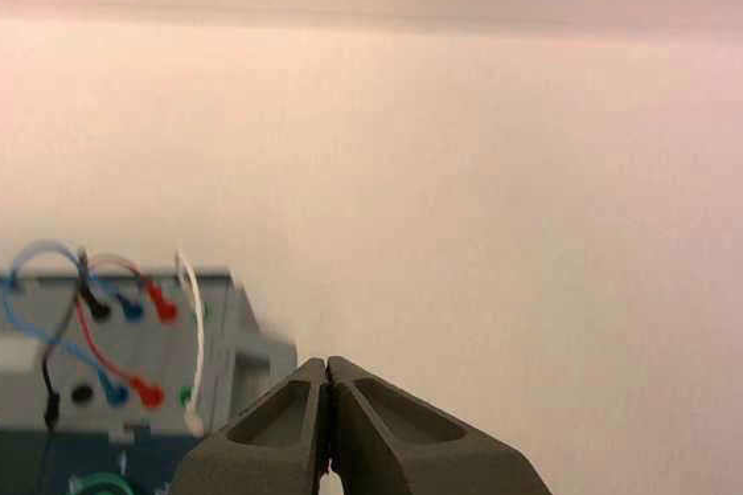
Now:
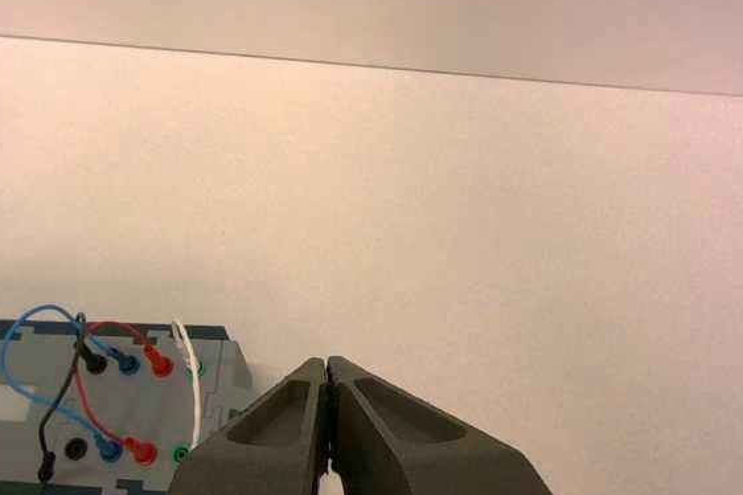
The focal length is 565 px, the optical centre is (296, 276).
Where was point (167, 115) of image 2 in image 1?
[170, 81]
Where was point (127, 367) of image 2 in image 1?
[132, 313]
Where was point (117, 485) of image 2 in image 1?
[124, 428]
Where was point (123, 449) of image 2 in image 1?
[129, 392]
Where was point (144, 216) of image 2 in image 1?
[149, 179]
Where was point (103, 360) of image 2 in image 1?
[108, 307]
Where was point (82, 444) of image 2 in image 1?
[89, 391]
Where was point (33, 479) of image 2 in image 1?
[41, 426]
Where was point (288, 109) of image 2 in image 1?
[292, 70]
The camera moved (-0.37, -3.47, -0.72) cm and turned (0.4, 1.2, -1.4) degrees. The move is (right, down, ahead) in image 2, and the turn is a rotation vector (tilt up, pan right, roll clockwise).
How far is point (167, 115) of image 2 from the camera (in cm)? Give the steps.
In image 1: (170, 81)
Lens distortion: small
Corrected for the turn = (170, 81) rotated by (-0.4, -1.2, 1.4) degrees = (163, 81)
Parallax in y = 81 − 115 = -34 px
Pixels from centre = 81 − 276 = -195 px
Depth = (focal length × move down − pixels from centre × move ahead) / parallax = (565 × (-3.47) − (-195) × (-0.72)) / (-34) = (-1960.55 − 140.4) / (-34) = -2100.95 / (-34) = 61.8 cm
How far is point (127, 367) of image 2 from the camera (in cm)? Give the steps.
In image 1: (132, 313)
Lens distortion: small
Corrected for the turn = (132, 313) rotated by (-0.4, -1.2, 1.4) degrees = (118, 313)
Parallax in y = 313 − 367 = -54 px
Pixels from centre = 313 − 276 = 37 px
Depth = (focal length × move down − pixels from centre × move ahead) / parallax = (565 × (-3.47) − 37 × (-0.72)) / (-54) = (-1960.55 − (-26.64)) / (-54) = -1933.91 / (-54) = 35.8 cm
